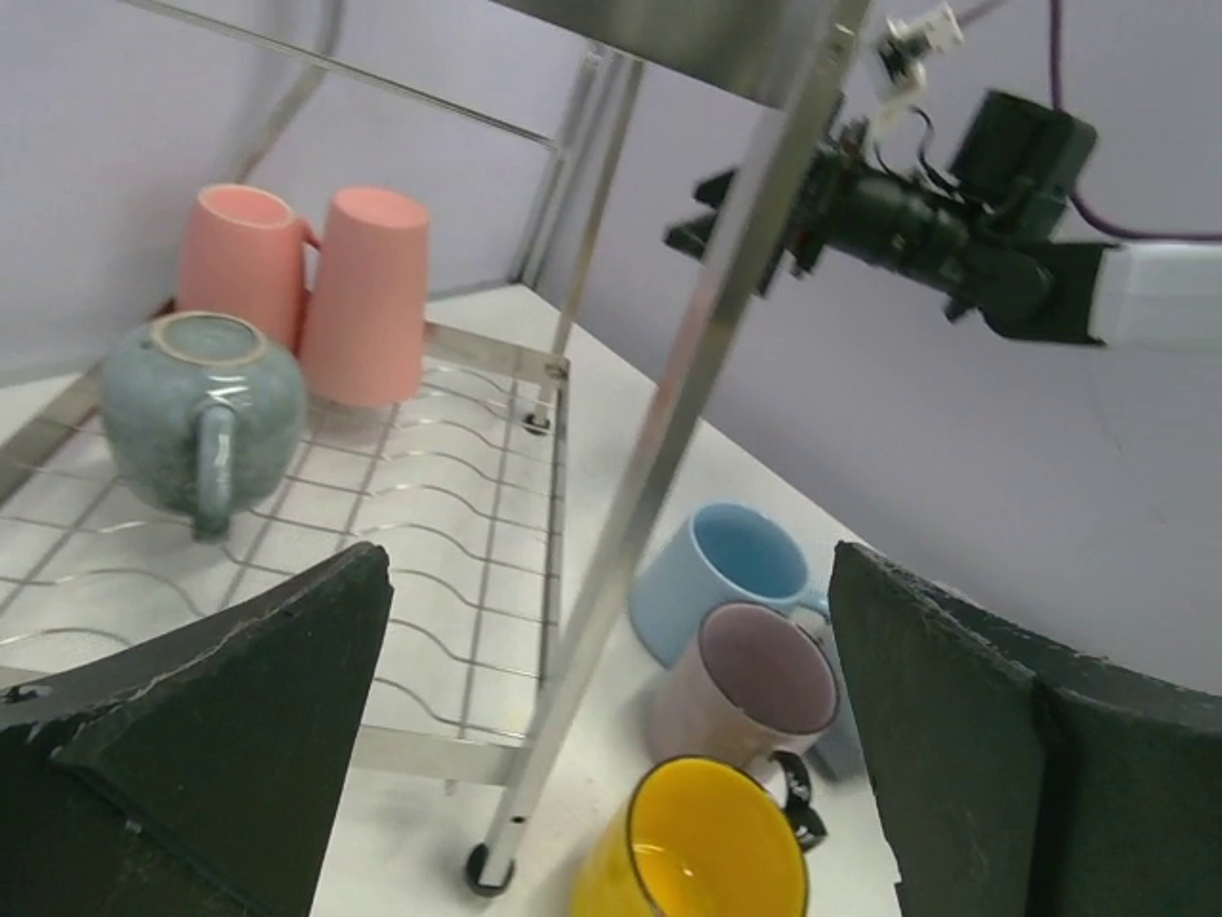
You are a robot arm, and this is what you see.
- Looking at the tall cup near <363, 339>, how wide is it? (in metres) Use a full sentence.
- The true width of the tall cup near <363, 339> is 0.070 m.
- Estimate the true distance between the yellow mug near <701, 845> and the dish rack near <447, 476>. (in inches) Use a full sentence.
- A straight line from the yellow mug near <701, 845> to the dish rack near <447, 476> would be 12.4 in long.
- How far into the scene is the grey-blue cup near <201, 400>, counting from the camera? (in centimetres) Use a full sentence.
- The camera sees the grey-blue cup near <201, 400> at a depth of 34.5 cm.
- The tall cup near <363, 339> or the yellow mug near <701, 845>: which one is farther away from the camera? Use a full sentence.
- Of the tall cup near <363, 339> and the yellow mug near <701, 845>, the more remote from the camera is the tall cup.
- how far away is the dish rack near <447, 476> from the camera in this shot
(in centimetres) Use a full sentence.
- The camera sees the dish rack near <447, 476> at a depth of 56.8 cm.
